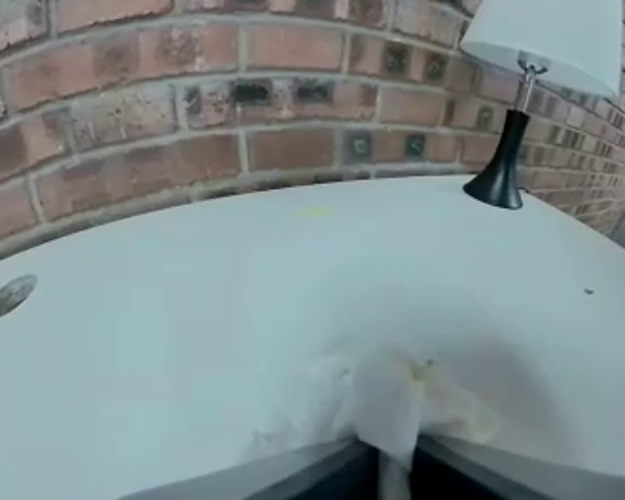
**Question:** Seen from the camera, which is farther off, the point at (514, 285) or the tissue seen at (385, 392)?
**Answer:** the point at (514, 285)

